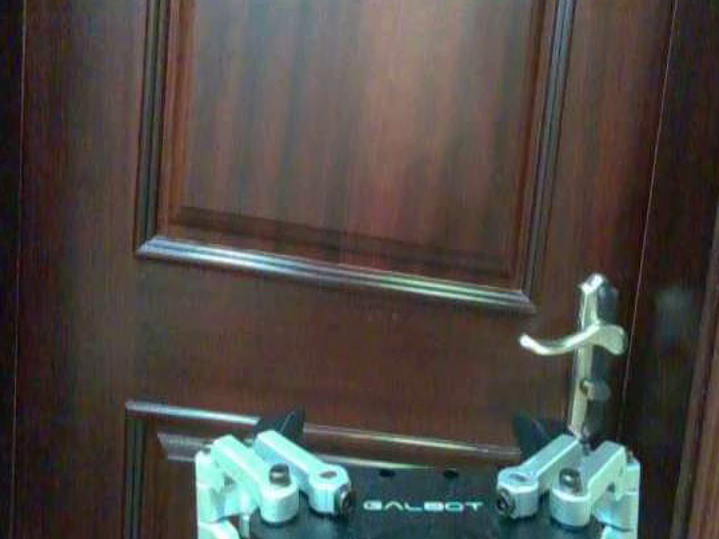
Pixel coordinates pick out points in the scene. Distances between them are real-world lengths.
Between the point at (362, 32) and the point at (186, 374), the distance is thirty-three centimetres.
Between the point at (572, 294) and the point at (407, 62), the distance is twenty-six centimetres.
Between the point at (592, 416) and the point at (406, 487), the distance is forty-two centimetres.
In camera coordinates, the point at (407, 62) has a depth of forty-six centimetres.
Comparing the point at (186, 374) and the point at (406, 487), the more distant object is the point at (186, 374).
The distance between the lens and the point at (572, 88) is forty-six centimetres.
